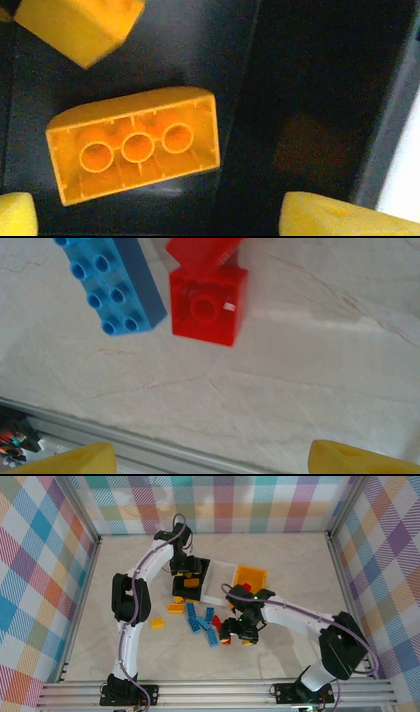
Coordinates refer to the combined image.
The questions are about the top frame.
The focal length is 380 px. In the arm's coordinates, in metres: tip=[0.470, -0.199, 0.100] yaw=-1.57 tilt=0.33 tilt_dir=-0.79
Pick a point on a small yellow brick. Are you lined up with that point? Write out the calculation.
Small yellow brick: at (79, 3)
Going straight down, the gripper lands at: (125, 136)
Error right in the image ≈ -0.015 m
Error up in the image ≈ 0.050 m
Image right, in the arm's axes = (cos(yaw), sin(yaw)) = (cos(-1.57), sin(-1.57)) = (0.001, -1.000)
Image up, in the arm's axes = (-sin(yaw), cos(yaw)) = (1.000, 0.001)
Move = error right × image right + error up × image up = -0.015 × (0.001, -1.000) + 0.050 × (1.000, 0.001) = (0.050, 0.015) m
Target = tip + move = (0.470, -0.199) + (0.050, 0.015) = (0.520, -0.184) m
Distance to move = √(0.050² + 0.015²) = 0.052 m
Lined up (within 0.02 m)? 0.052 ≥ 0.02, so no
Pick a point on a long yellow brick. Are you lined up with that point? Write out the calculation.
Long yellow brick: at (131, 147)
Going straight down, the gripper lands at: (125, 136)
Error right in the image ≈ 0.003 m
Error up in the image ≈ -0.006 m
Image right, in the arm's axes = (cos(yaw), sin(yaw)) = (cos(-1.57), sin(-1.57)) = (0.001, -1.000)
Image up, in the arm's axes = (-sin(yaw), cos(yaw)) = (1.000, 0.001)
Move = error right × image right + error up × image up = 0.003 × (0.001, -1.000) + (-0.006) × (1.000, 0.001) = (-0.006, -0.003) m
Target = tip + move = (0.470, -0.199) + (-0.006, -0.003) = (0.464, -0.202) m
Distance to move = √((-0.006)² + (-0.003)²) = 0.007 m
Lined up (within 0.02 m)? 0.007 < 0.02, so yes
